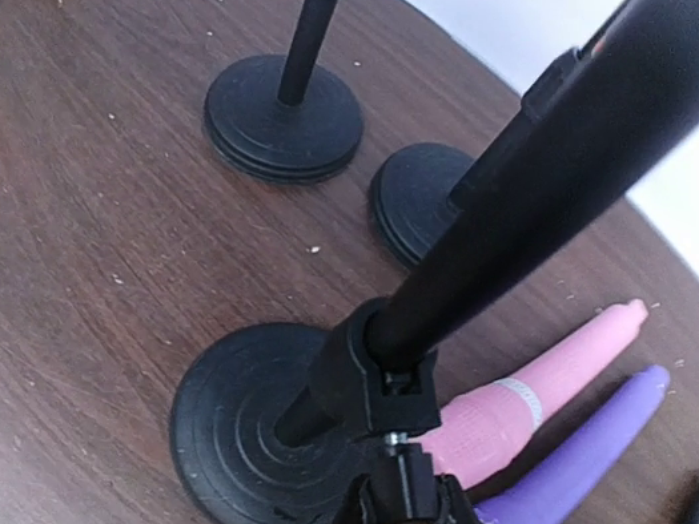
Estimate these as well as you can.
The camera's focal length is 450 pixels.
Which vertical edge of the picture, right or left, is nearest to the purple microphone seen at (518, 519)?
Right
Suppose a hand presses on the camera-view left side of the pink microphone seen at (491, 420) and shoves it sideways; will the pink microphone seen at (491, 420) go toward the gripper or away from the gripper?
Away from the gripper
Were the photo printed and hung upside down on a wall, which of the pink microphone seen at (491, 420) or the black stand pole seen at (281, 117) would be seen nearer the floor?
The black stand pole
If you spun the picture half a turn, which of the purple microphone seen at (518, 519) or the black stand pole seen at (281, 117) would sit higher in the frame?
The purple microphone
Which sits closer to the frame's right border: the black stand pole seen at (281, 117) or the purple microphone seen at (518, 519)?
The purple microphone
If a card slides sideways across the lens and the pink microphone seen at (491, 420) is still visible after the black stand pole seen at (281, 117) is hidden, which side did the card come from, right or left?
Left
